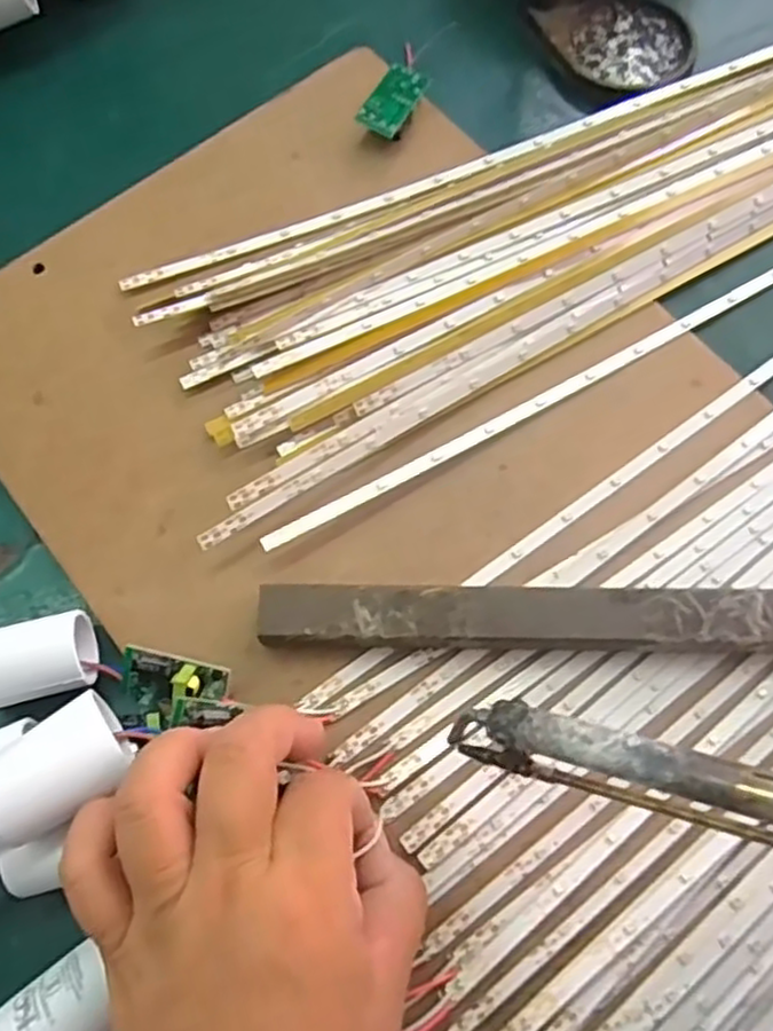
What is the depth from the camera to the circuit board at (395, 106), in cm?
36.6
